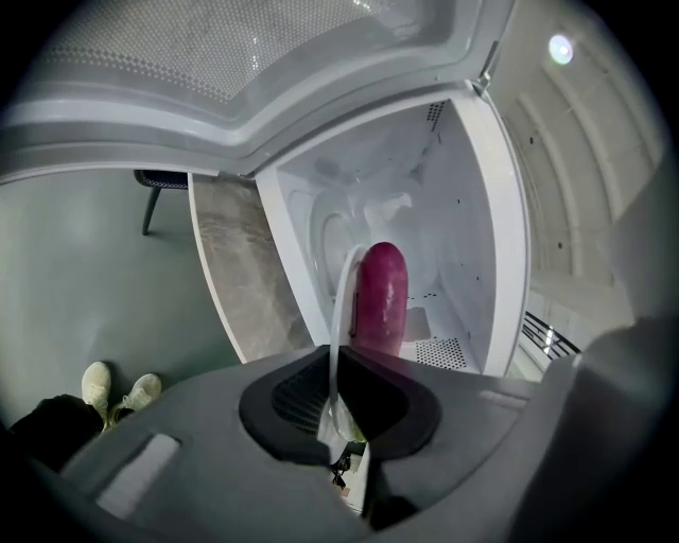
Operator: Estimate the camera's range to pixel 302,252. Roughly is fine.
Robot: About 16 centimetres.
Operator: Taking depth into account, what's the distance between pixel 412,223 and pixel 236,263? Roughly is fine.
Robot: About 37 centimetres apart.
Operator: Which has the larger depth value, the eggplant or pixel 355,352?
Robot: The eggplant is the farther one.
